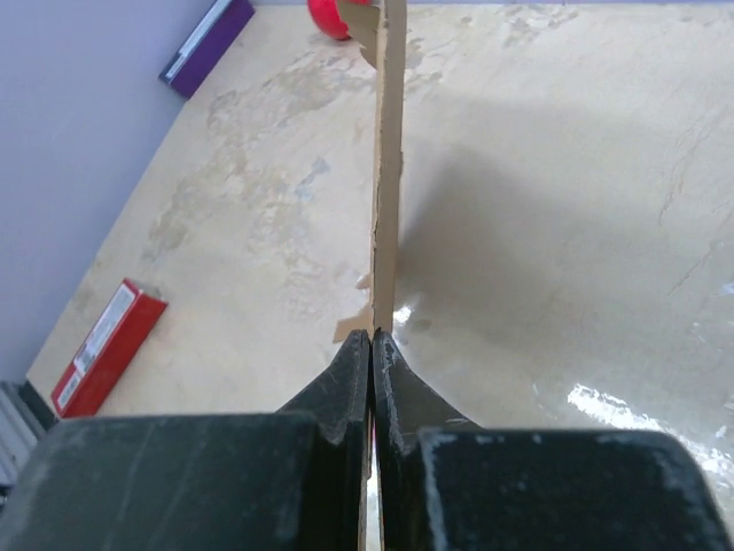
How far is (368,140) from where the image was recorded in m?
0.526

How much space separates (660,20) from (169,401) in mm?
648

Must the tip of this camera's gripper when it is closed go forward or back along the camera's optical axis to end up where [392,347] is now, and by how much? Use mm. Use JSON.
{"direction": "back", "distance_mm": 28}

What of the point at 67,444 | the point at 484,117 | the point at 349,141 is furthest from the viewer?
the point at 349,141

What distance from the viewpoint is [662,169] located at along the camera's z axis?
0.367 metres

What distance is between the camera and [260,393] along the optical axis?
47.6 cm

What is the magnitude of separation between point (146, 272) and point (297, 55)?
37.8 centimetres

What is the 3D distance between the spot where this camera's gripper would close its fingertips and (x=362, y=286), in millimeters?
313

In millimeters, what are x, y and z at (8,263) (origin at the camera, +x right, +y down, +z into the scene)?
(-544, -28, 660)

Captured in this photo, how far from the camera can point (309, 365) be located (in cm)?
46.0

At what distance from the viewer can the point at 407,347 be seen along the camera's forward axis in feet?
1.368

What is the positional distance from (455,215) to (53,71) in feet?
1.992

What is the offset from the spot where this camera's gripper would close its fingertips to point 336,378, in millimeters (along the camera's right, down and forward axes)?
(-7, 3, -51)

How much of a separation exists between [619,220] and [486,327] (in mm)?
140

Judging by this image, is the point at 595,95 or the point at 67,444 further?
the point at 595,95

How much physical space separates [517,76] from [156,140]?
0.602 metres

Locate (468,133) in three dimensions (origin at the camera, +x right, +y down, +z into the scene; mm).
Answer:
(95, -153, 465)

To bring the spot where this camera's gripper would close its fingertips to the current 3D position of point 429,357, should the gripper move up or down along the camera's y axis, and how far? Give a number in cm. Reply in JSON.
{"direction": "down", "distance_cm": 4.9}

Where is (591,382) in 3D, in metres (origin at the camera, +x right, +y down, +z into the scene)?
(0.163, 0.076, 0.339)

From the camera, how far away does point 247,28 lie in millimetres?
730

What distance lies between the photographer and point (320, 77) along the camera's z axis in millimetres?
604

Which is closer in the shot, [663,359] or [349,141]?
[663,359]

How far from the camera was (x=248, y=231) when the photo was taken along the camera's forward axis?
0.568 meters

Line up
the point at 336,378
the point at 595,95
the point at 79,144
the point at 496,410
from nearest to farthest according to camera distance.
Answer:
the point at 336,378 → the point at 496,410 → the point at 595,95 → the point at 79,144

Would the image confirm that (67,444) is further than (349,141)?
No

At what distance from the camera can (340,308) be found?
1.530ft

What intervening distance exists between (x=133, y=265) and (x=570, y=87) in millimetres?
609
